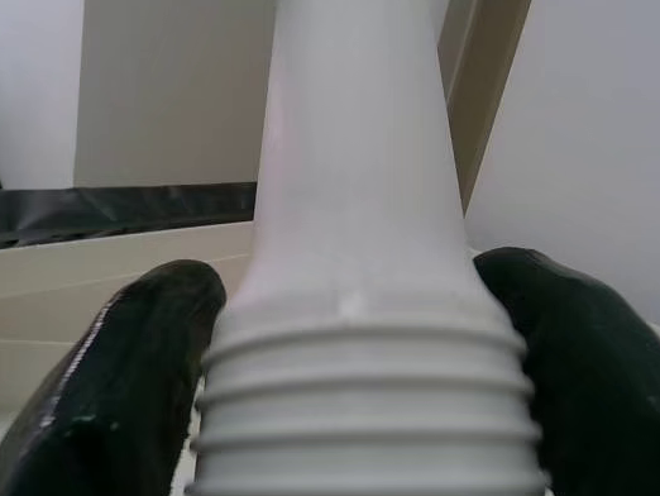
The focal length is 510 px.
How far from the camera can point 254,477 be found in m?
0.06

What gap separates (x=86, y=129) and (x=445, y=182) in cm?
92.5

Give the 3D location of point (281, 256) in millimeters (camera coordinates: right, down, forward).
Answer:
(-7, 1, 72)

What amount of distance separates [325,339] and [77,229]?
45.6 cm

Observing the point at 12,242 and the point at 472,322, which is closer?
the point at 472,322

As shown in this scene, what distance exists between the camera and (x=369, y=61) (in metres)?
0.08

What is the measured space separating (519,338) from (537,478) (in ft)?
0.06

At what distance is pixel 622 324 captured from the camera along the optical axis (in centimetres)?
6.9

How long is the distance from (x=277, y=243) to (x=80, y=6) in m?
0.87

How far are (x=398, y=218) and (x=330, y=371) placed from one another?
0.93 inches

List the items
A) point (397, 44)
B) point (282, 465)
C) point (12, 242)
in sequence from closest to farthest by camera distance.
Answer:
point (282, 465) < point (397, 44) < point (12, 242)

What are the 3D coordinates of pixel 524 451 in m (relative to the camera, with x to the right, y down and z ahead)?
(0.024, 0.025, 0.066)

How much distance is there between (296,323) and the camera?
0.214 feet

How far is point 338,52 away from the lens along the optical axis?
83mm

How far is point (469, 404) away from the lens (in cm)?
6.4

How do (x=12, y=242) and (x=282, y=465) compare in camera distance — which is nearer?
(x=282, y=465)

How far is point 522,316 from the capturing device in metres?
0.08

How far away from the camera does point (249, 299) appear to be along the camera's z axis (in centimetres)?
7.0

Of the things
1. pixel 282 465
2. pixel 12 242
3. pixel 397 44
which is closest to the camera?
pixel 282 465

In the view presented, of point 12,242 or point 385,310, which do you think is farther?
point 12,242

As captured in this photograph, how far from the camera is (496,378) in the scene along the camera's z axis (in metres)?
0.07

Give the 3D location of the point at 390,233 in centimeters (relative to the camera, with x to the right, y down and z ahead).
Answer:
(0.8, -0.2, 7.1)

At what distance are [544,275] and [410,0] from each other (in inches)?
2.07
